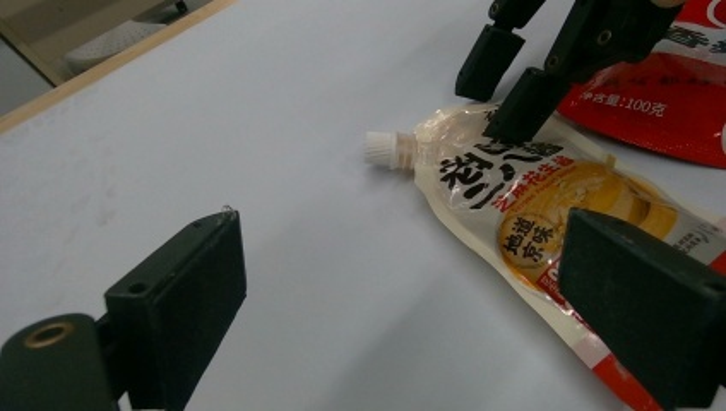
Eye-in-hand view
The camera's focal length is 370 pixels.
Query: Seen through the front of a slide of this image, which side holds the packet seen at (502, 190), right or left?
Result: Right
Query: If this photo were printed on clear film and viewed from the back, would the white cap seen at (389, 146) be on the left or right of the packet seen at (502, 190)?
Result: Right
